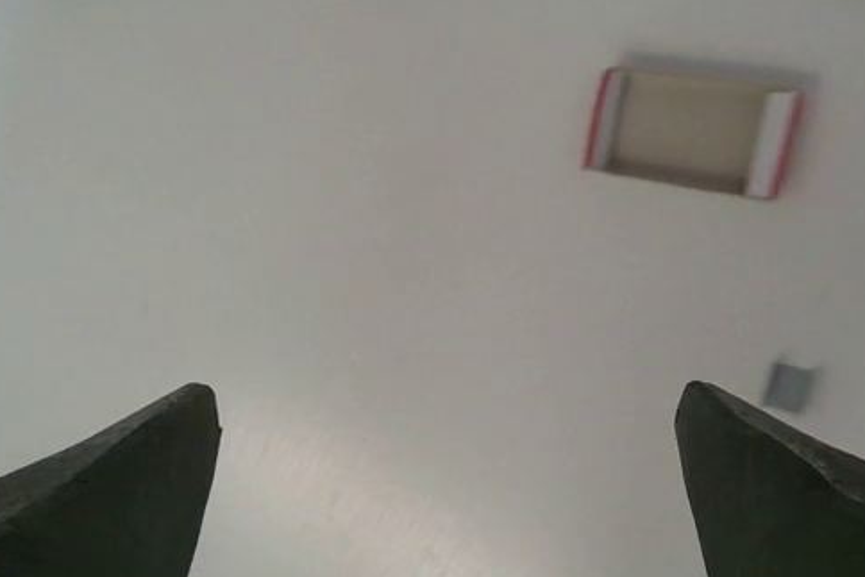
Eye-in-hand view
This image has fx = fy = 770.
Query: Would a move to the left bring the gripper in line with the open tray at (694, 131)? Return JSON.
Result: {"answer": false}
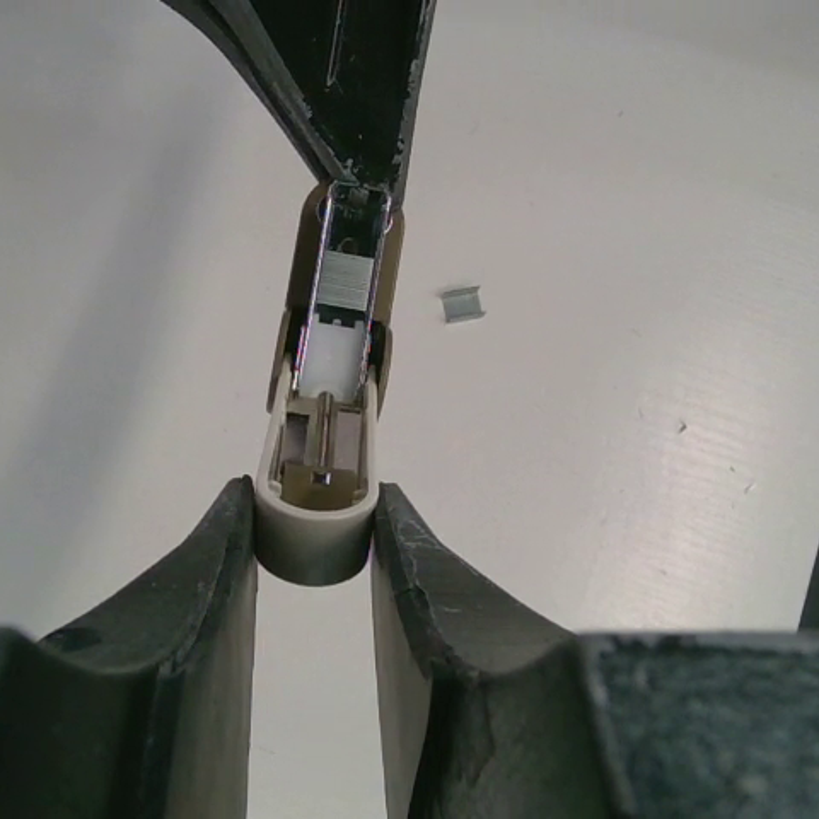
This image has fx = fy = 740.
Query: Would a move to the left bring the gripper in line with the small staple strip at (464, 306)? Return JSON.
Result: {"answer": false}
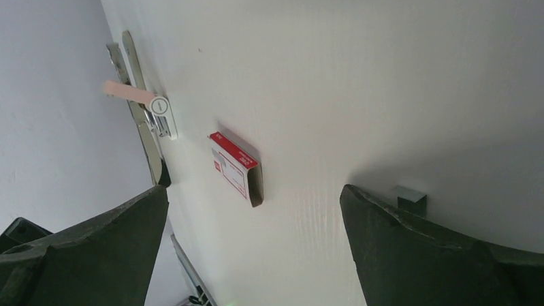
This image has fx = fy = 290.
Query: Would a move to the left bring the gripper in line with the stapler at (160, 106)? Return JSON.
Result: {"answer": true}
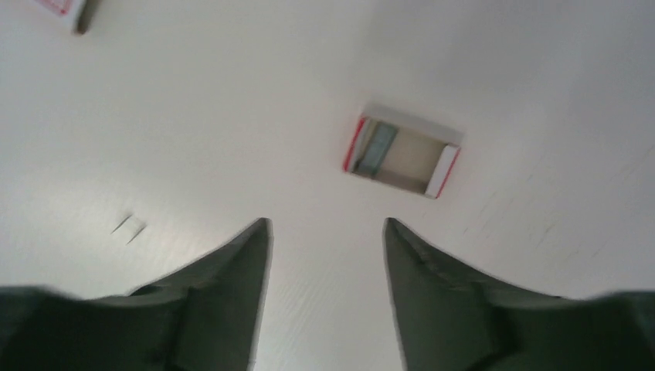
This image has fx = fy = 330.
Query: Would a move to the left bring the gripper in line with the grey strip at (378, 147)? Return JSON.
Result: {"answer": false}
